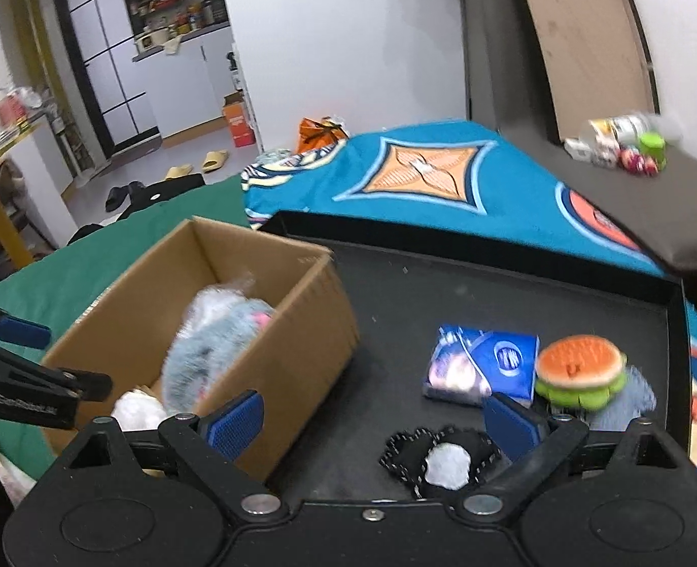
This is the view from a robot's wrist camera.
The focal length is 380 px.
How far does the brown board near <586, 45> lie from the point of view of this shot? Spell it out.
five hundred seven millimetres
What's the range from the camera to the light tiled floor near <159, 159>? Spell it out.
two thousand one hundred ninety-three millimetres
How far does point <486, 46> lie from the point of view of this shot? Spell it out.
five hundred twenty-four millimetres
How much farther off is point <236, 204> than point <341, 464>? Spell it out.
two hundred eighty-nine millimetres
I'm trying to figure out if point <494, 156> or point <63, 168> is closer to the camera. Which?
point <494, 156>
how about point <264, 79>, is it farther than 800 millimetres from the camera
yep
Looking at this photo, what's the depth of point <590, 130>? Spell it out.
four hundred ninety-eight millimetres
